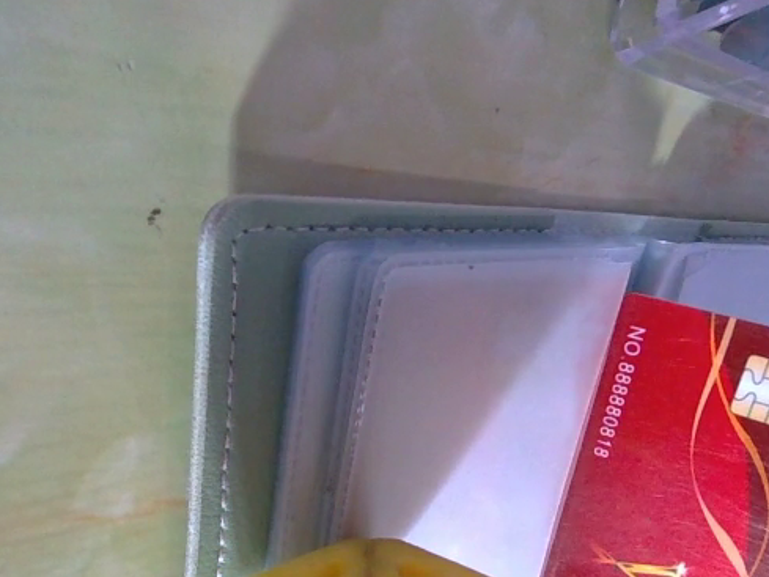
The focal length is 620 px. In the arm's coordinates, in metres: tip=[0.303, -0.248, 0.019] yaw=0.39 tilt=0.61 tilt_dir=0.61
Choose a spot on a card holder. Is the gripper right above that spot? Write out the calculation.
Card holder: pixel (224, 357)
Where the gripper would land: (368, 533)
Offset right in the image ≈ -0.017 m
Offset up in the image ≈ 0.032 m
Image right, in the arm's axes = (cos(yaw), sin(yaw)) = (cos(0.39), sin(0.39)) = (0.925, 0.380)
Image up, in the arm's axes = (-sin(yaw), cos(yaw)) = (-0.380, 0.925)
Move = offset right × image right + offset up × image up = -0.017 × (0.925, 0.380) + 0.032 × (-0.380, 0.925) = (-0.028, 0.023) m
Goal = tip + move = (0.303, -0.248) + (-0.028, 0.023) = (0.275, -0.225) m
Length of the move = √((-0.028)² + 0.023²) = 0.036 m
Lined up (within 0.02 m)? 0.036 ≥ 0.02, so no
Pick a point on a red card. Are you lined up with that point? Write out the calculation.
Red card: pixel (692, 483)
Where the gripper would land: (368, 533)
Offset right in the image ≈ 0.054 m
Offset up in the image ≈ 0.000 m
Image right, in the arm's axes = (cos(yaw), sin(yaw)) = (cos(0.39), sin(0.39)) = (0.925, 0.380)
Image up, in the arm's axes = (-sin(yaw), cos(yaw)) = (-0.380, 0.925)
Move = offset right × image right + offset up × image up = 0.054 × (0.925, 0.380) + 0.000 × (-0.380, 0.925) = (0.050, 0.021) m
Goal = tip + move = (0.303, -0.248) + (0.050, 0.021) = (0.353, -0.227) m
Length of the move = √(0.050² + 0.021²) = 0.054 m
Lined up (within 0.02 m)? 0.054 ≥ 0.02, so no
